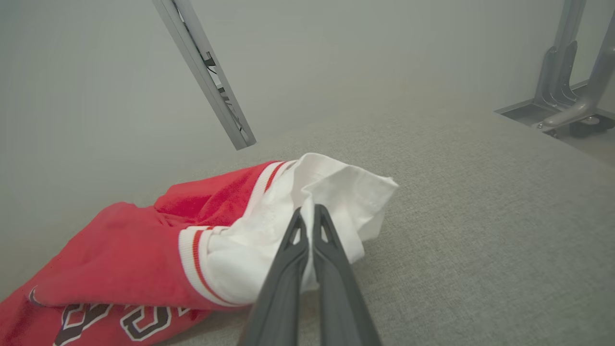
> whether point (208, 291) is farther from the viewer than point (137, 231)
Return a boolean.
False
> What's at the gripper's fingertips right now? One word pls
Fabric
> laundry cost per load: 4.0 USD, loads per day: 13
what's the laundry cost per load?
The laundry cost is 4.0 USD per load.
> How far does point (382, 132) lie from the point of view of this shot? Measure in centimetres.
Around 32.1 cm
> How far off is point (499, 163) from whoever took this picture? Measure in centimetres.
Around 22.4 cm
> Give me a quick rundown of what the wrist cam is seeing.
A red and white piece of fabric with dark lettering outlined in white lies bunched up on a grey surface, with the dark gripper fingers at its white part. A slotted metal strip is on the pale wall behind it, and some grey metal bracket-like parts are at the upper right.
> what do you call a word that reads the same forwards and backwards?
A palindrome
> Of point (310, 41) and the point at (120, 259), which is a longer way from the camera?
Point (310, 41)
